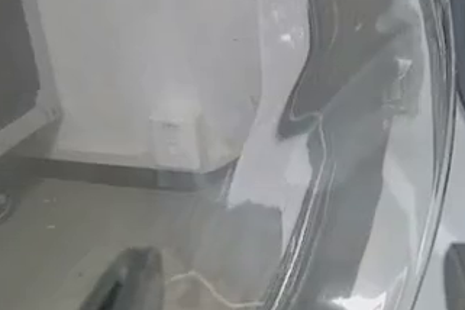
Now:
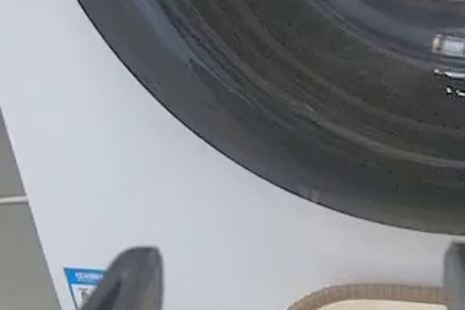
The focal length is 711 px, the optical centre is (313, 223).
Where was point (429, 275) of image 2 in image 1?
out of view
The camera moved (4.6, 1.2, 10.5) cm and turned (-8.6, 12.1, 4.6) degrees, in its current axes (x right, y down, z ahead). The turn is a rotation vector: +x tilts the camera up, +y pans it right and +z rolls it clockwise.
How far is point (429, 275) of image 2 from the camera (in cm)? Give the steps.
In image 1: out of view, so can't triangulate
Depth by eye: about 53.4 cm
